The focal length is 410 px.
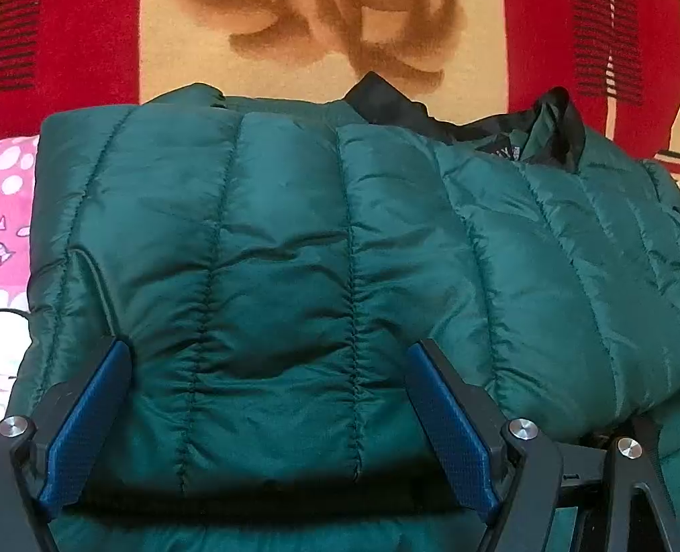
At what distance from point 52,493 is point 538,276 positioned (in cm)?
15.7

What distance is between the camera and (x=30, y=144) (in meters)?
0.20

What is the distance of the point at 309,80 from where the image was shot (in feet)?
0.80

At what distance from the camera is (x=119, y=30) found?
211 millimetres

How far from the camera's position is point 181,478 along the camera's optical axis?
0.296 ft

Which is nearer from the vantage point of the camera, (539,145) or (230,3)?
(230,3)

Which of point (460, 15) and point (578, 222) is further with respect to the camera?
point (460, 15)

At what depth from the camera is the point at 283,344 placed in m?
0.11

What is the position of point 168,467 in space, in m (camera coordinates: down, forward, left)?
(0.050, 0.091, 0.041)

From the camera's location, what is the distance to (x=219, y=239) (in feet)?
0.41

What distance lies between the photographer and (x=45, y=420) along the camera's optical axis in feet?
0.22

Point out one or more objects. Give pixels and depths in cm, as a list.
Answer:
- green puffer jacket (273, 239): 12.8 cm

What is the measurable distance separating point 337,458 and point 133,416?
0.06 metres

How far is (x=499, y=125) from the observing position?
0.26 m

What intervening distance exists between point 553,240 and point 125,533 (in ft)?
0.60

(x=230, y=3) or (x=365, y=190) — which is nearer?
(x=365, y=190)

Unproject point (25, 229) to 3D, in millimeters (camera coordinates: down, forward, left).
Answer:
(-22, 170, 162)

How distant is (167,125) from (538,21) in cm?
28.4
